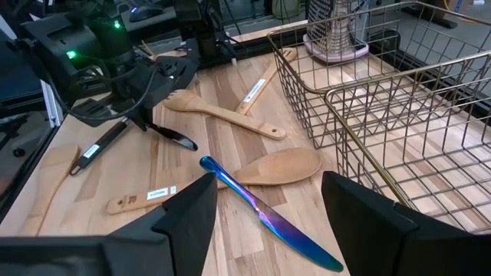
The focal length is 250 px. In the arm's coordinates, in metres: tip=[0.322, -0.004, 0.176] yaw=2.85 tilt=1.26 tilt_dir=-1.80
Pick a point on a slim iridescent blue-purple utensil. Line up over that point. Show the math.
Slim iridescent blue-purple utensil: at (284, 229)
Where the gripper would land: below the picture
Error right in the picture ≈ -0.006 m
Error up in the picture ≈ 0.082 m
Picture right, in the arm's axes = (cos(yaw), sin(yaw)) = (cos(2.85), sin(2.85)) = (-0.958, 0.287)
Picture up, in the arm's axes = (-sin(yaw), cos(yaw)) = (-0.287, -0.958)
Move = error right × picture right + error up × picture up = -0.006 × (-0.958, 0.287) + 0.082 × (-0.287, -0.958) = (-0.018, -0.080) m
Goal = tip + move = (0.322, -0.004) + (-0.018, -0.080) = (0.304, -0.084) m
Distance to move = √((-0.018)² + (-0.080)²) = 0.082 m
Lined up already (within 0.02 m)? 0.082 ≥ 0.02, so no
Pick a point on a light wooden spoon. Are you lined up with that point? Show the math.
Light wooden spoon: at (287, 165)
Where the gripper would land: below the picture
Error right in the picture ≈ 0.009 m
Error up in the picture ≈ 0.177 m
Picture right, in the arm's axes = (cos(yaw), sin(yaw)) = (cos(2.85), sin(2.85)) = (-0.958, 0.287)
Picture up, in the arm's axes = (-sin(yaw), cos(yaw)) = (-0.287, -0.958)
Move = error right × picture right + error up × picture up = 0.009 × (-0.958, 0.287) + 0.177 × (-0.287, -0.958) = (-0.059, -0.167) m
Goal = tip + move = (0.322, -0.004) + (-0.059, -0.167) = (0.263, -0.171) m
Distance to move = √((-0.059)² + (-0.167)²) = 0.177 m
Lined up (within 0.02 m)? 0.177 ≥ 0.02, so no
